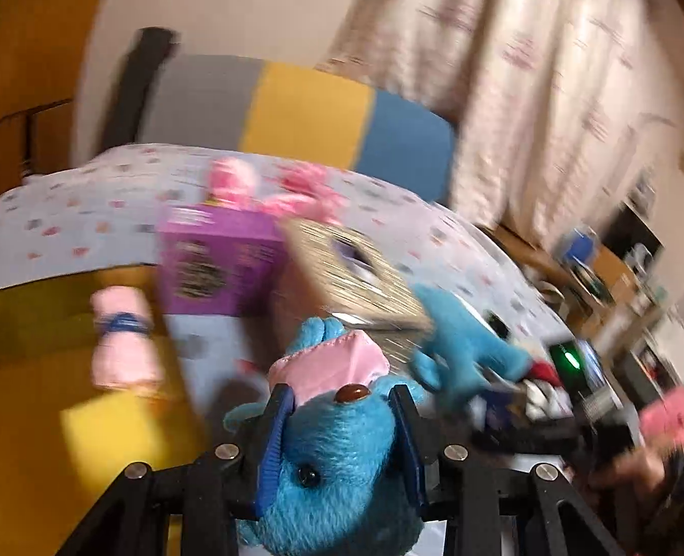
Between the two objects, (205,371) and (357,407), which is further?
(205,371)

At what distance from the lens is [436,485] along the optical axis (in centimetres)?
6.1

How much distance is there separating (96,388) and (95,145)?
137.6 cm

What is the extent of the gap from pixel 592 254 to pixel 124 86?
2.75m

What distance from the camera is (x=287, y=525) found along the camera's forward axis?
2.54 inches

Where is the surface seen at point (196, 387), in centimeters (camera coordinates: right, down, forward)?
(-12.8, 9.3, 23.9)

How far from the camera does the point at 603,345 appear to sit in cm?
171.0

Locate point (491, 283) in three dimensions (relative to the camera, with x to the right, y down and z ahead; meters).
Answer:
(0.331, 0.007, 0.637)

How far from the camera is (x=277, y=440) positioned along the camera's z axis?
0.08 m

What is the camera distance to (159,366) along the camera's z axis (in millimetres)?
238

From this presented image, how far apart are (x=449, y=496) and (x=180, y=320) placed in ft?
1.00

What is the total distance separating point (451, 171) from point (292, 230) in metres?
0.98

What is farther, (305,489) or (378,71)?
(378,71)

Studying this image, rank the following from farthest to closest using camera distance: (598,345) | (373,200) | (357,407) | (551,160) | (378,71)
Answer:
1. (598,345)
2. (551,160)
3. (378,71)
4. (373,200)
5. (357,407)

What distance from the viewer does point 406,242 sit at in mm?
664

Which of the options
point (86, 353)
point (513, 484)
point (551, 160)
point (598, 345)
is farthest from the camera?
point (598, 345)

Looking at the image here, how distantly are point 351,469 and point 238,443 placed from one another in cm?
3.3

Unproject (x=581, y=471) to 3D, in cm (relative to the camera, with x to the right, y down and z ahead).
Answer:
(19.1, 14.4, 15.3)

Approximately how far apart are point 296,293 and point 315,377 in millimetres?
146

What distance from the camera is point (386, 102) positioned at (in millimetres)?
961

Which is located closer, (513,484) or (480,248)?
(513,484)

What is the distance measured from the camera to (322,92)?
899 mm

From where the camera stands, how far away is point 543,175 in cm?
107.9
